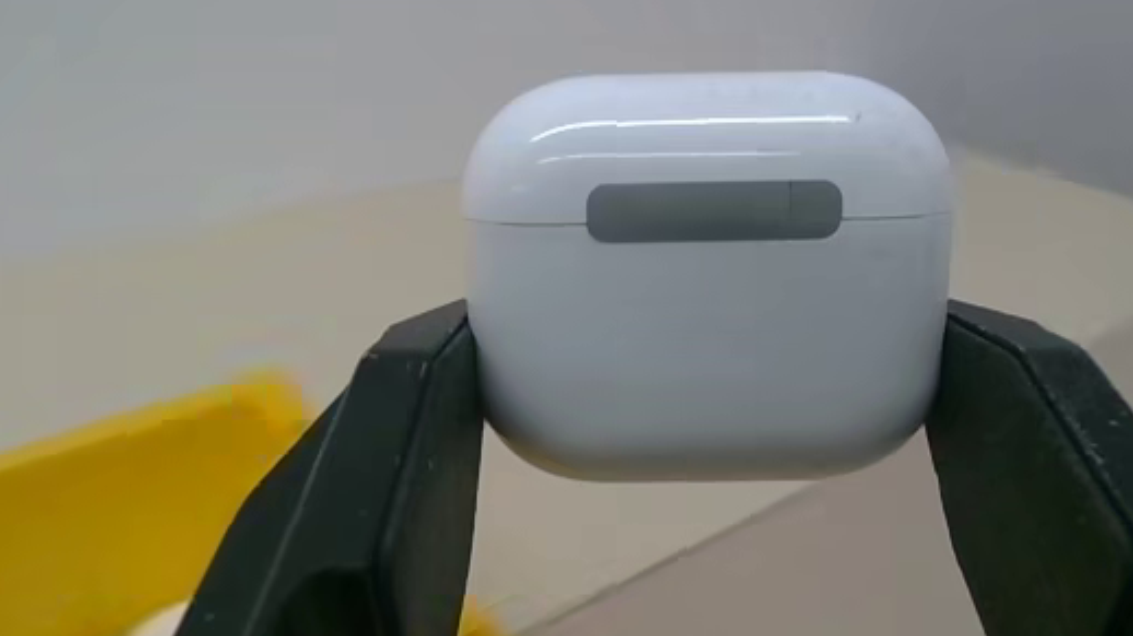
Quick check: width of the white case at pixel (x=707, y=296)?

Around 4.7cm.

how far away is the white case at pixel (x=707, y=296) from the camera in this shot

Around 8.4cm.

